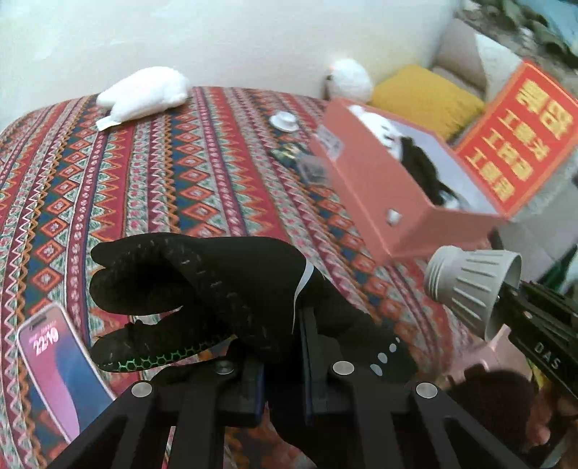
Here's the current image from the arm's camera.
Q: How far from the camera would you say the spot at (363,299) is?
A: Roughly 31.4 cm.
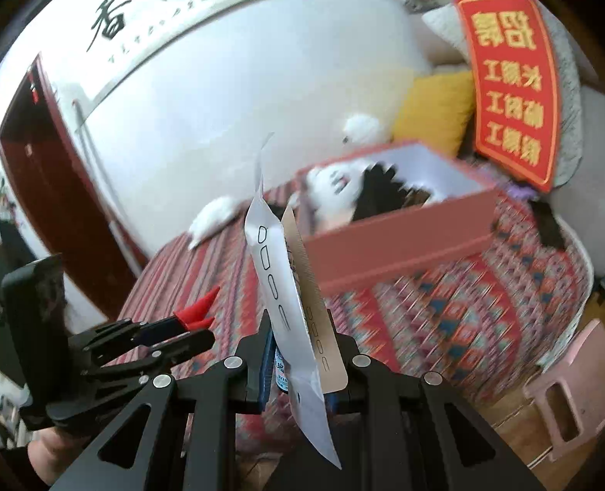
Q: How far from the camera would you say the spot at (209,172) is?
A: Roughly 93.8 cm.
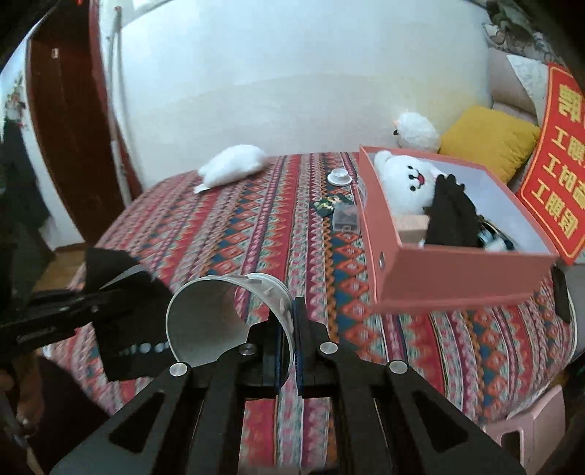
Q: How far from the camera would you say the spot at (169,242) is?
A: Roughly 46.4 cm.
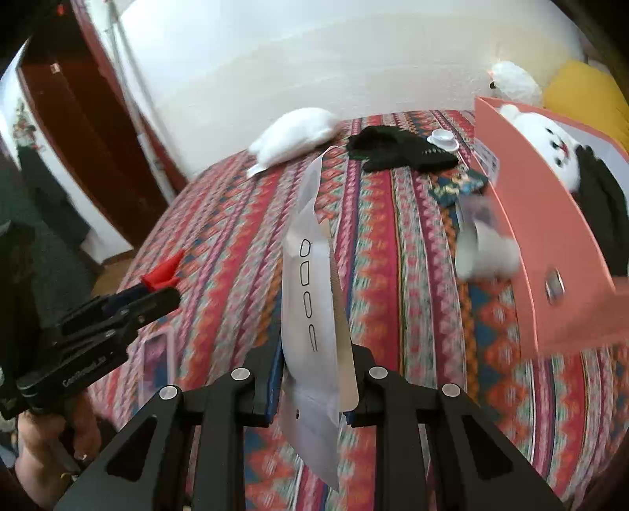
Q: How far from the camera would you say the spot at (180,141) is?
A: Roughly 76.2 cm.
